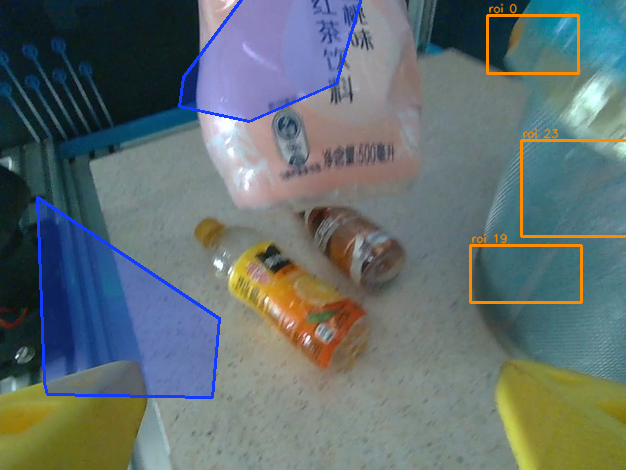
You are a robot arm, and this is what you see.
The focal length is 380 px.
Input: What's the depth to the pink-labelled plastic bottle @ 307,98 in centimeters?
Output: about 9 cm
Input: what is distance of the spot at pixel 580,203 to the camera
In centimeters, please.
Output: about 21 cm
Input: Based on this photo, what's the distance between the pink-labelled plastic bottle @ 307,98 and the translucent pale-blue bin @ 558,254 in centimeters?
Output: about 22 cm
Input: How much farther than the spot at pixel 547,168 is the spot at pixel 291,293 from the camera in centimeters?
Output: about 10 cm
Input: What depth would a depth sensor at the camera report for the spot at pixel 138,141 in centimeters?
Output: about 62 cm
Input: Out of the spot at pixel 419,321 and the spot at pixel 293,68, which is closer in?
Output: the spot at pixel 293,68
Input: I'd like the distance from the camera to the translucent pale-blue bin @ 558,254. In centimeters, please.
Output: about 24 cm
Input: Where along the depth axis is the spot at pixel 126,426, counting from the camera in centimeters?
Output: about 9 cm
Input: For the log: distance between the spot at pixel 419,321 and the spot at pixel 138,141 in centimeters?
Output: about 52 cm
